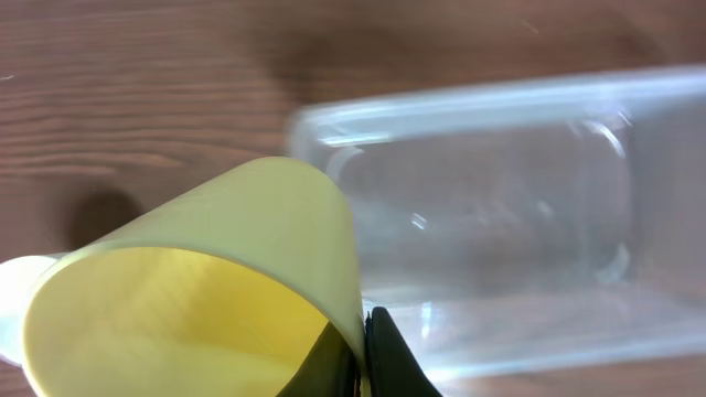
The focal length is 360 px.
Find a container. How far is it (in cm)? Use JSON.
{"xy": [523, 185], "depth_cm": 33.4}
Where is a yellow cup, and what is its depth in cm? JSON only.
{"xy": [184, 309], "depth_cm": 11.4}
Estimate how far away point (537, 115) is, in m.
0.332
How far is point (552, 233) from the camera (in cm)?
33.8
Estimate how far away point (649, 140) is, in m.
0.339
